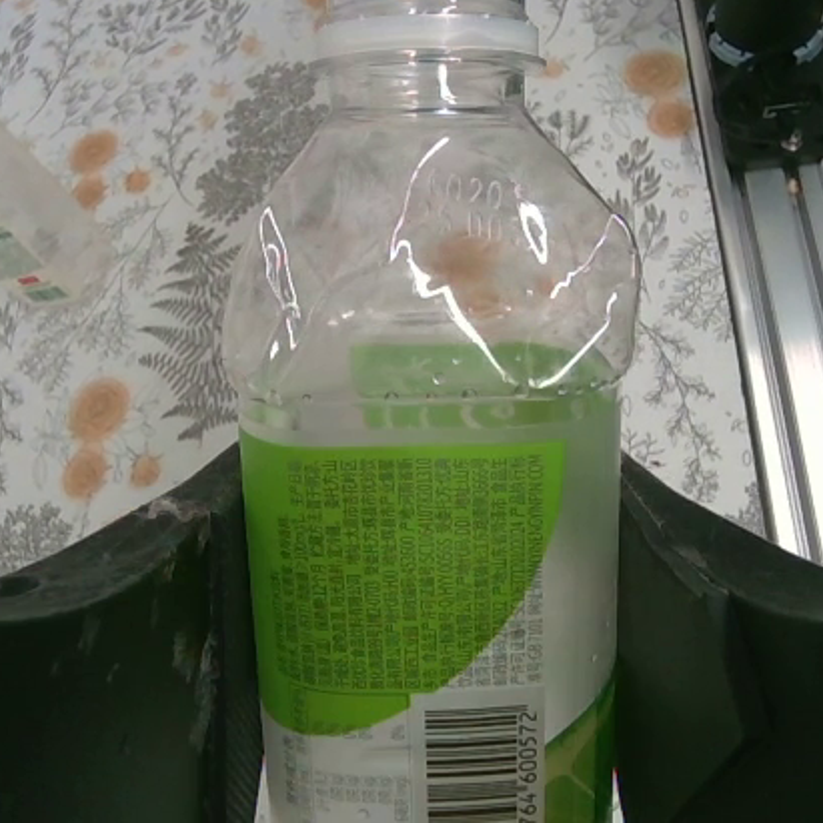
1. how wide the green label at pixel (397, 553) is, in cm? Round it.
4 cm
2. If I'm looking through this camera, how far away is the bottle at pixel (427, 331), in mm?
92 mm
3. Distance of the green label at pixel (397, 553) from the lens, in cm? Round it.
9 cm
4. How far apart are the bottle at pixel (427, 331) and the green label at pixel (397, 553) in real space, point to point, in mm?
27 mm
